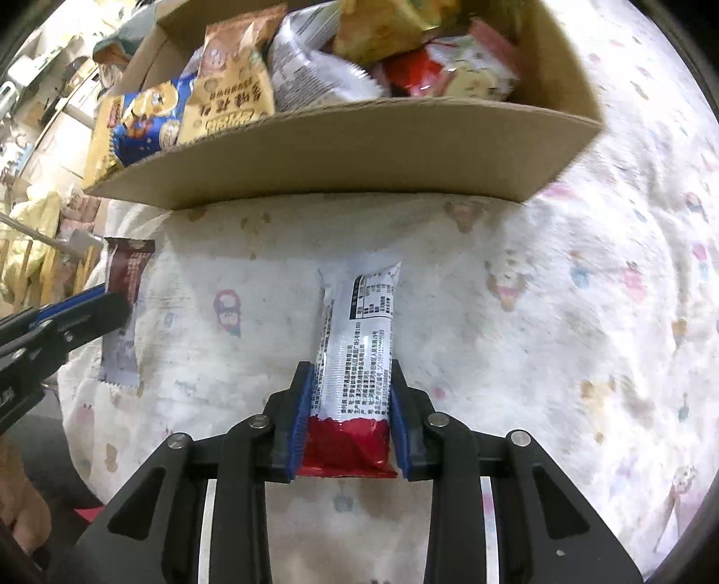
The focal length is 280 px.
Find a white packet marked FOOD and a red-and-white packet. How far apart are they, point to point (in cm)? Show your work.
White packet marked FOOD: pixel (353, 365), depth ≈ 10.3 cm
Red-and-white packet: pixel (348, 435), depth ≈ 9.1 cm
Offset across the image ≈ 2.3 cm
Depth offset = 10.3 - 9.1 = 1.2 cm
Distance = √(offset across the image² + depth offset²) = √(2.3² + 1.2²) = 2.6 cm
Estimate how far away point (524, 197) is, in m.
0.119
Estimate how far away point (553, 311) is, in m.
0.104
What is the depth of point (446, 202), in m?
0.135
